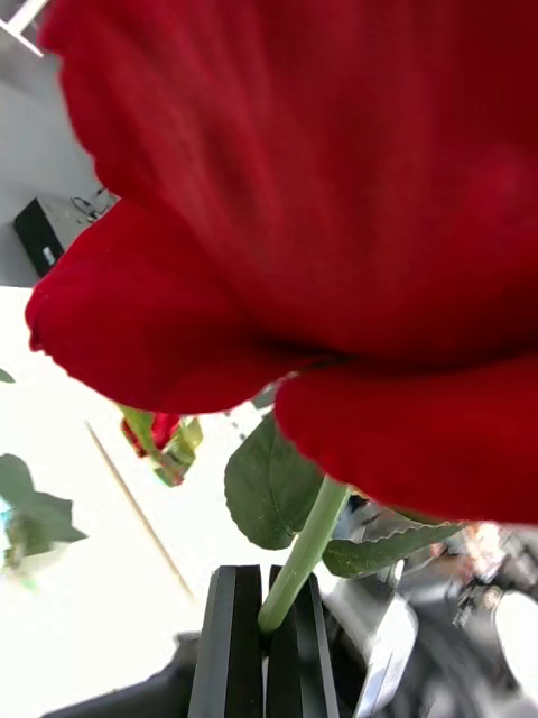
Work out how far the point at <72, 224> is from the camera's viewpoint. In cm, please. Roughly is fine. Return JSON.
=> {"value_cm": 213}
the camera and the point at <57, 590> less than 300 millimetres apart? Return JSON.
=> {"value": false}
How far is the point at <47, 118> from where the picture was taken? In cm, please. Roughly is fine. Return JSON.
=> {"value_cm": 303}
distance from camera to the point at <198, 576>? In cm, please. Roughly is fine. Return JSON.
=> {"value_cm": 58}
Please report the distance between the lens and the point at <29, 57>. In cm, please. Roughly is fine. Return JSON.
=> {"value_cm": 340}
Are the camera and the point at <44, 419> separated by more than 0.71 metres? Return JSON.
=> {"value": false}
